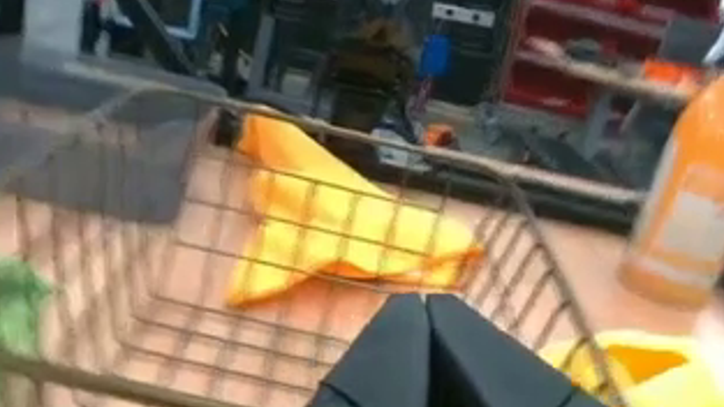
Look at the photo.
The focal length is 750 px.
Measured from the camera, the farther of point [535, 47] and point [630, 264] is point [535, 47].
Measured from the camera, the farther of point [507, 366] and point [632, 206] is point [632, 206].
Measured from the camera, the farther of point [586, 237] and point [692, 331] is point [586, 237].
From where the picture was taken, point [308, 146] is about 25.2 inches away.
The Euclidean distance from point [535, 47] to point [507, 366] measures 158.5 inches.
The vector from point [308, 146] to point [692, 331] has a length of 13.5 inches.
